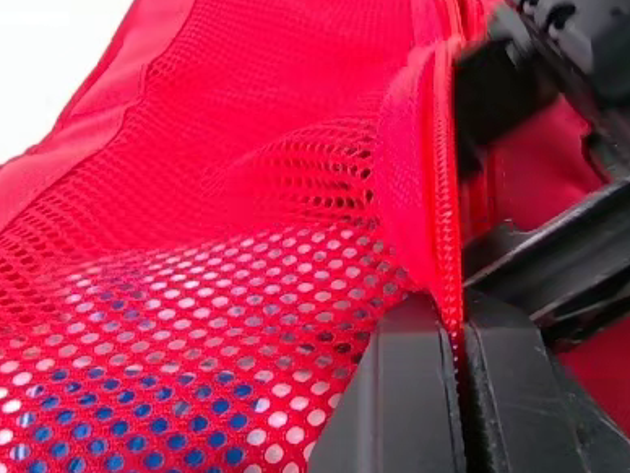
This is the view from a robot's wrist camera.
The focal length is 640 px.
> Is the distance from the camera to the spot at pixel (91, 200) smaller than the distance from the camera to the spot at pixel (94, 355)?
nope
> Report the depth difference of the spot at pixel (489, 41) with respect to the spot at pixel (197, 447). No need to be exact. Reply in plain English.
Along the optical axis, the spot at pixel (489, 41) is offset behind the spot at pixel (197, 447) by 27mm.
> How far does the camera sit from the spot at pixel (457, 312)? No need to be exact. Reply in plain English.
The depth of the spot at pixel (457, 312) is 80mm.
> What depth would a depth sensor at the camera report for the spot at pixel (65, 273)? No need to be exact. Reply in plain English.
The spot at pixel (65, 273) sits 154mm from the camera.
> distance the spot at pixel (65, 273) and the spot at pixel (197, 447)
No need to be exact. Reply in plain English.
The actual distance between the spot at pixel (65, 273) and the spot at pixel (197, 447) is close to 69mm.
